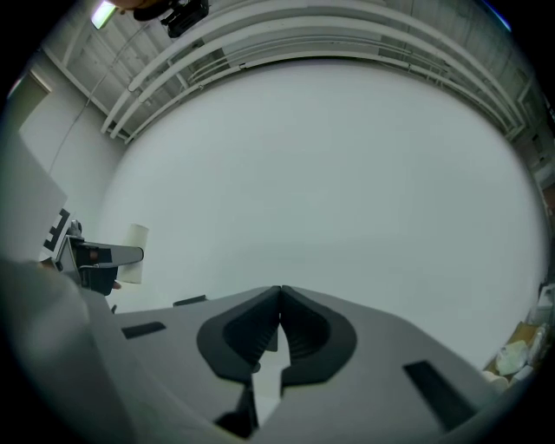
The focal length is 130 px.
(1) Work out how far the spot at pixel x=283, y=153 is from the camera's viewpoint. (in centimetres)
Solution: 30.5 centimetres
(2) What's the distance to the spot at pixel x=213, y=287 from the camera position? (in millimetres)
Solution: 246 millimetres
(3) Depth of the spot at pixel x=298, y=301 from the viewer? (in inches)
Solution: 3.0 inches
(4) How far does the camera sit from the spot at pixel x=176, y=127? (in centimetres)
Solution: 59.6 centimetres
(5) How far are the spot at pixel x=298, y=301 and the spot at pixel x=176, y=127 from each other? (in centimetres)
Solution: 106.0 centimetres
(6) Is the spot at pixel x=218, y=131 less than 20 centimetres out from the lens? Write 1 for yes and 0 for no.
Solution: 0
